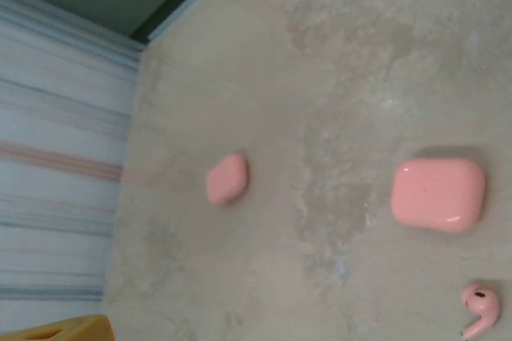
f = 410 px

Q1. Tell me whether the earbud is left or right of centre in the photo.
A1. right

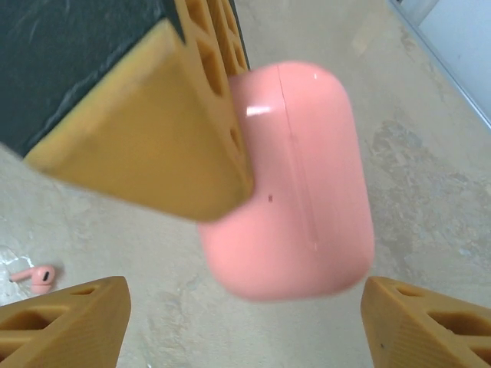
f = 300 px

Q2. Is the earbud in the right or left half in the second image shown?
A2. left

